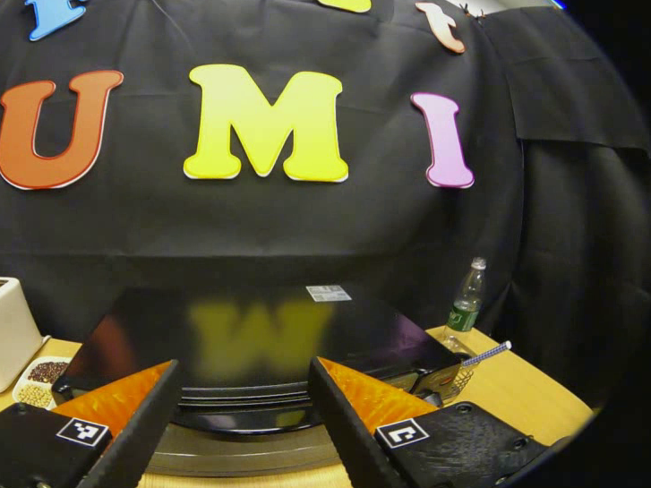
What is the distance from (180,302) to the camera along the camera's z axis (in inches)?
10.55

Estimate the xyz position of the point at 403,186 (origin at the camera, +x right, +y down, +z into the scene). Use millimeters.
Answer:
(182, -143, 625)

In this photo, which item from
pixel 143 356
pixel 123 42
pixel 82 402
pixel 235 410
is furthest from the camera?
pixel 123 42

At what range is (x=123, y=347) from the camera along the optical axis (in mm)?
166

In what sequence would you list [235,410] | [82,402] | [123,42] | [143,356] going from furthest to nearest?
[123,42], [143,356], [235,410], [82,402]

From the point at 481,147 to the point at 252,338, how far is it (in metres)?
0.821

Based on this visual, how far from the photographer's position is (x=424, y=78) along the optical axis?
24.13 inches

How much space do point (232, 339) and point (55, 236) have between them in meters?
0.455

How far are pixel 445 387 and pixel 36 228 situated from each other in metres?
0.681

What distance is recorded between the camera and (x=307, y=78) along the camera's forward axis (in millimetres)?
533

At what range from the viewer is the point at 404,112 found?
0.607m

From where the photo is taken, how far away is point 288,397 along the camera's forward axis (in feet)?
0.505

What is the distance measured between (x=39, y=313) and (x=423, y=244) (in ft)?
2.881

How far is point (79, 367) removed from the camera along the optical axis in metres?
0.124

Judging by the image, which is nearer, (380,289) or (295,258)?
(295,258)

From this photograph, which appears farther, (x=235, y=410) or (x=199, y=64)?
(x=199, y=64)

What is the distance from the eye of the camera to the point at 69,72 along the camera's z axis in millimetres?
306

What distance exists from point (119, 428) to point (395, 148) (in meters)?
0.677

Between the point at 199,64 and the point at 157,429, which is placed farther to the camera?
the point at 199,64

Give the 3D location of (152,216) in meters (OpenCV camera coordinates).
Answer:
(-0.307, -0.058, 0.443)

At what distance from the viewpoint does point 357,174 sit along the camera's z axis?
0.594m

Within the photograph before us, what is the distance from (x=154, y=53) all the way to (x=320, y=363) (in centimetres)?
68.0

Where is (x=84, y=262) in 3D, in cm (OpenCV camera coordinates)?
(-43.6, 4.2, 38.8)
